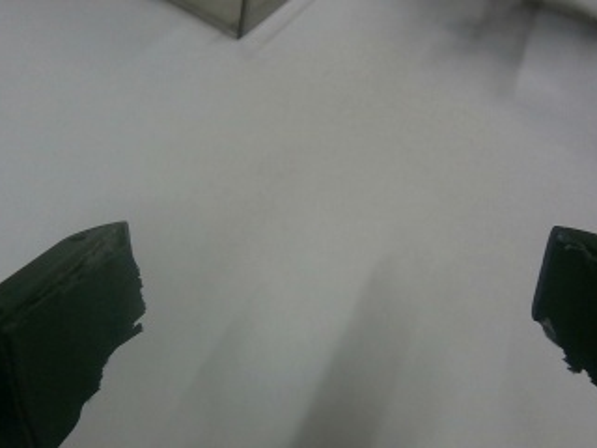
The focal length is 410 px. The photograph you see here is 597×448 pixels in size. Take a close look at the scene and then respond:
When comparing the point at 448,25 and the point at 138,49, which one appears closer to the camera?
the point at 138,49

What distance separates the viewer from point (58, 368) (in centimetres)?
6.3

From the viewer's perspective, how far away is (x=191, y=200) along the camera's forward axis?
0.163 m

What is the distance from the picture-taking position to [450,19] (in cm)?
29.5

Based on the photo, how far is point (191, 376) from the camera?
126 mm

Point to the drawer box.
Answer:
(237, 15)

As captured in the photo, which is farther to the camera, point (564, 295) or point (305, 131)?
point (305, 131)

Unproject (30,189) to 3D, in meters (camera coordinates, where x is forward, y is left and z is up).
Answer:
(0.152, 0.102, 0.013)

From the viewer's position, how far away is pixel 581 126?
24.9 centimetres

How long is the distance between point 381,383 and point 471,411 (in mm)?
32

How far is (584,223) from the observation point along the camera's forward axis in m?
0.200

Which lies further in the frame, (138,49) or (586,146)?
(586,146)

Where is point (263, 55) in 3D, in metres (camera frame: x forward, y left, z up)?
(0.227, 0.020, 0.095)

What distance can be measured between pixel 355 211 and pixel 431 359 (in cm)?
6.6

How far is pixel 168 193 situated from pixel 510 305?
5.74 inches

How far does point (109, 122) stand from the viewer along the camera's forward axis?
0.585 ft

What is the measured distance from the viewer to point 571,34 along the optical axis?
320 millimetres

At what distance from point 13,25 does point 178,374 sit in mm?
197
